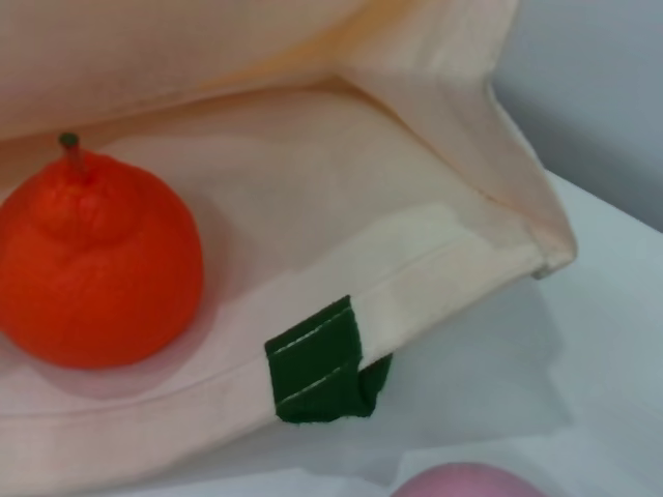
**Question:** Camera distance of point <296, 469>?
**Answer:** 0.255m

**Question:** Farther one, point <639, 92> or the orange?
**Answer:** Point <639, 92>

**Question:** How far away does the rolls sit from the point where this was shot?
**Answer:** No rolls visible

